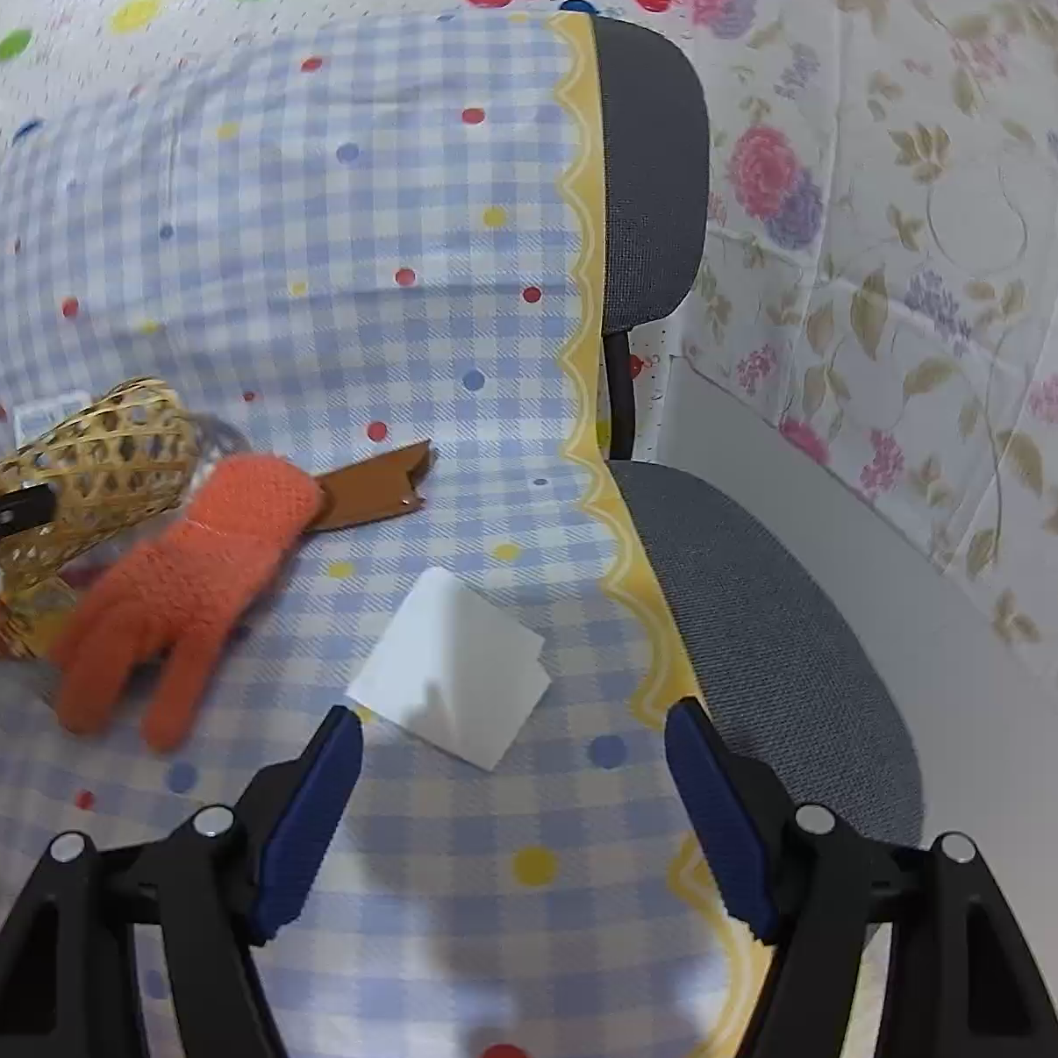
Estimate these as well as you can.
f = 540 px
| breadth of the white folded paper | 2.6 in |
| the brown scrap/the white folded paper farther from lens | the brown scrap |
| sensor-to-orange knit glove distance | 8.6 in |
